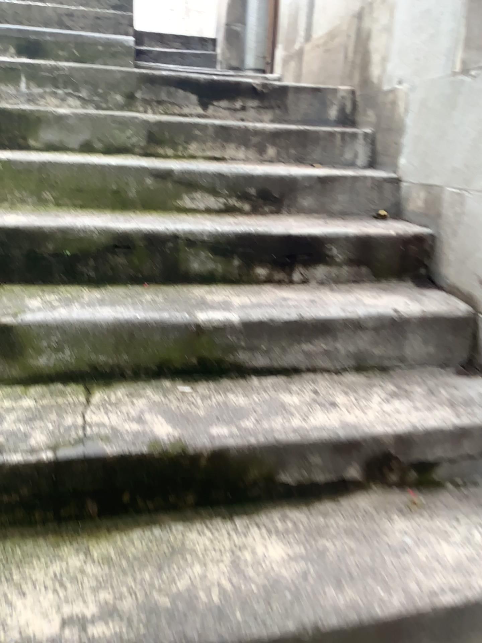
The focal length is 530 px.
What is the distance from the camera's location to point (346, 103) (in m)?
2.39

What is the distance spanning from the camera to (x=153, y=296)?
1419 mm

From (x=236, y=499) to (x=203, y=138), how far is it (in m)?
1.42

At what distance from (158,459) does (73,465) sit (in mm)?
164

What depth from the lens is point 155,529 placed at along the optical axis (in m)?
1.06

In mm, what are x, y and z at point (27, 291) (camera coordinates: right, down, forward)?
(-563, -61, 1411)

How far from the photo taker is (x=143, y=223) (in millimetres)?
1601

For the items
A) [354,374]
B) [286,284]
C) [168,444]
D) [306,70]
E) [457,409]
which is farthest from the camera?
[306,70]

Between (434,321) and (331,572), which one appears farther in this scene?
(434,321)

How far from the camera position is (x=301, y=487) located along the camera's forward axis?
3.87ft

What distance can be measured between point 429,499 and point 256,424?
44 cm

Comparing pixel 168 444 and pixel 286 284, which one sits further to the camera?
pixel 286 284

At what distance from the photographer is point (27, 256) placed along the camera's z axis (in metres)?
1.47

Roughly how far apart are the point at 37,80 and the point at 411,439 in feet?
6.58

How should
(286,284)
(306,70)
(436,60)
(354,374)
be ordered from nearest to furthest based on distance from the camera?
(354,374) < (286,284) < (436,60) < (306,70)

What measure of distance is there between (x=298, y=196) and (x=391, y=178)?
0.37m

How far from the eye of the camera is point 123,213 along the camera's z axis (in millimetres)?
1671

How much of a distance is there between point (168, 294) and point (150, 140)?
0.84 m

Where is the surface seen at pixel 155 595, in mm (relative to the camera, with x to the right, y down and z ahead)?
(-145, 483, 916)

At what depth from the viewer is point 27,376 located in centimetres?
127

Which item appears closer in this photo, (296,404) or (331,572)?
(331,572)

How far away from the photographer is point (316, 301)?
1471 mm

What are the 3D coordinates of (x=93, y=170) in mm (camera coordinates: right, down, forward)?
(-486, -475, 1761)
